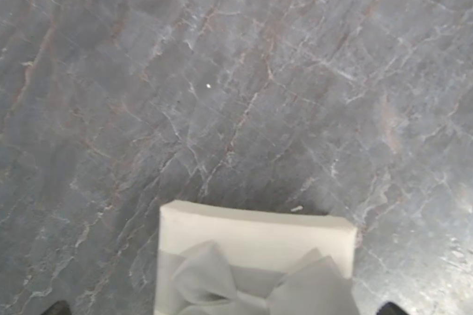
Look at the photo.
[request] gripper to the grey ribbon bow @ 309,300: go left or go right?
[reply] right
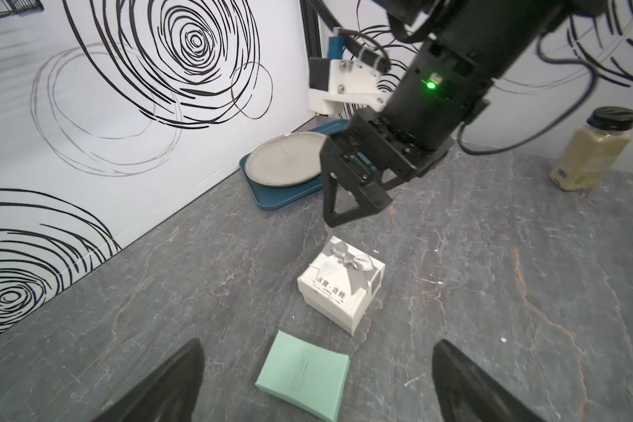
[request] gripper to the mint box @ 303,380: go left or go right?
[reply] left
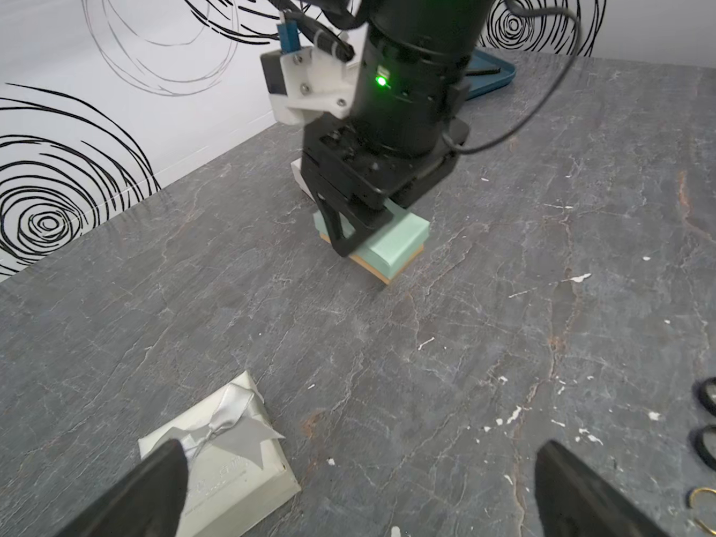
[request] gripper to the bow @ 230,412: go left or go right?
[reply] left
